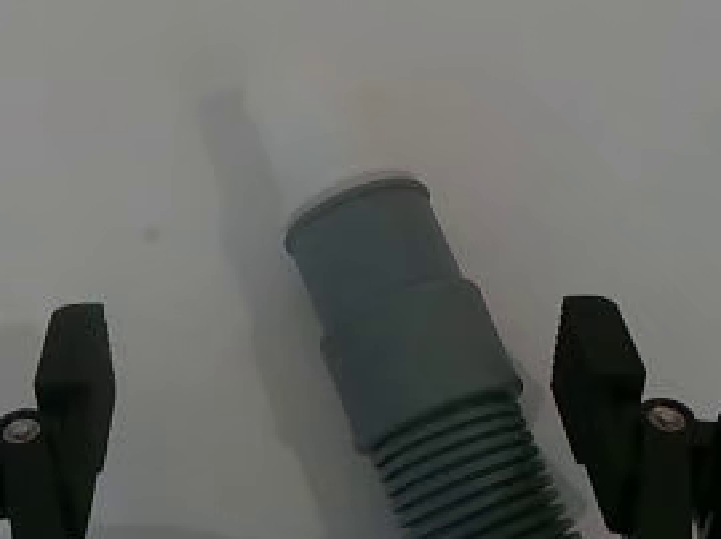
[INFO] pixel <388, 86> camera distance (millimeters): 234
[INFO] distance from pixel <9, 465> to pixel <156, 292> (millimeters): 73
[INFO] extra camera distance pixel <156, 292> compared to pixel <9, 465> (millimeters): 69
